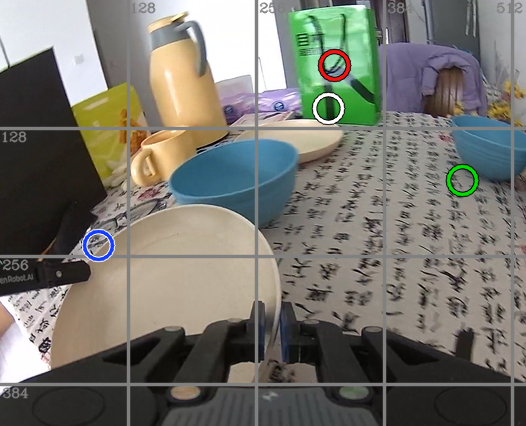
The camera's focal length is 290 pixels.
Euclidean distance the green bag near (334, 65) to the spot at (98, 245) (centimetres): 57.3
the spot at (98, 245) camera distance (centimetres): 37.9
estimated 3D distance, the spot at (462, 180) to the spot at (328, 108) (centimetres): 36.1
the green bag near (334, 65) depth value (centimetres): 55.8
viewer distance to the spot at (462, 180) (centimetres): 35.4
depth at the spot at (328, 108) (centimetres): 62.3
